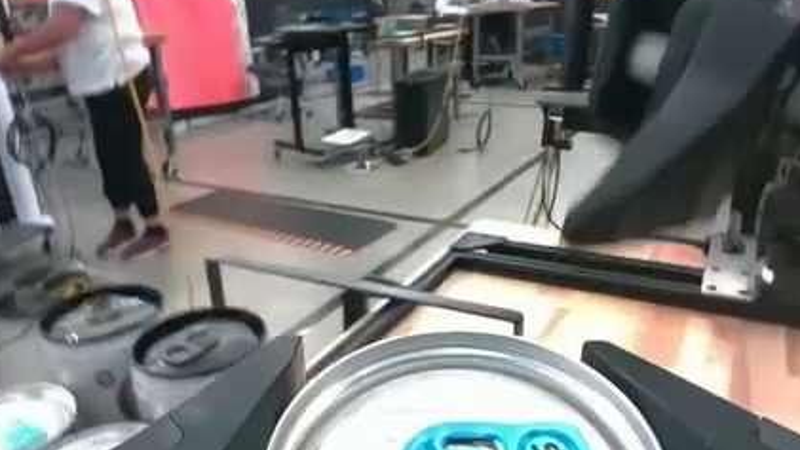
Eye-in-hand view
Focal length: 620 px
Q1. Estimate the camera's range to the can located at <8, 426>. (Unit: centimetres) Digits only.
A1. 23.7

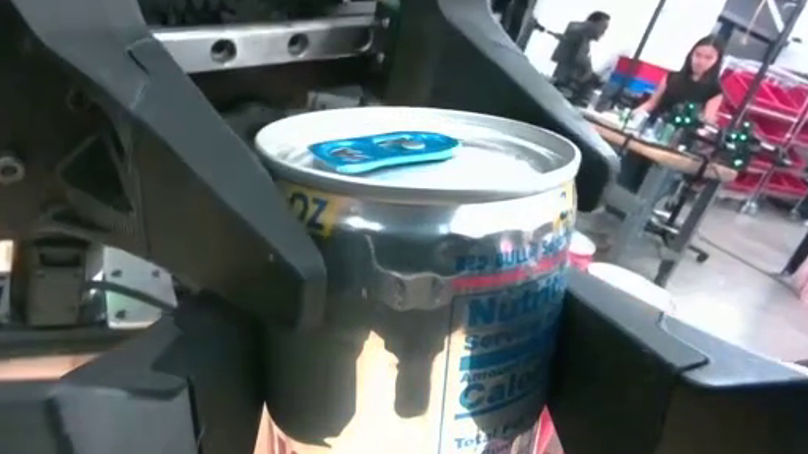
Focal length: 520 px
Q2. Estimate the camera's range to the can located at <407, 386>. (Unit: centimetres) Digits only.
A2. 6.9

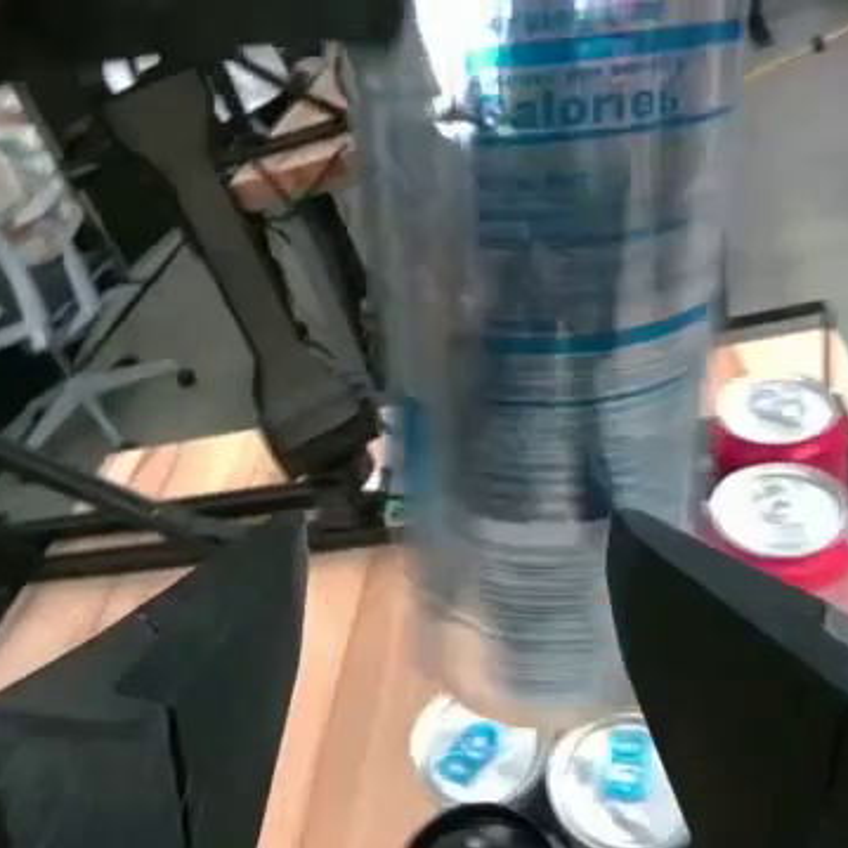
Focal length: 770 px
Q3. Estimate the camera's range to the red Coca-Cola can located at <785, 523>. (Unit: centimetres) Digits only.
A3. 33.1

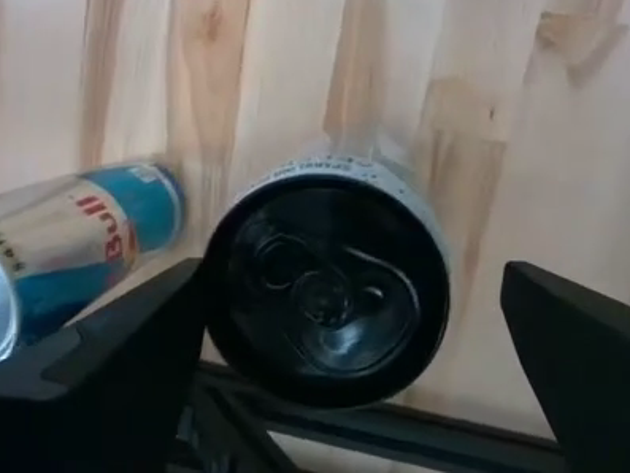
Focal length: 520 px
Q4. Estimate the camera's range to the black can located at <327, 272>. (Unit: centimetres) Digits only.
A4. 10.9

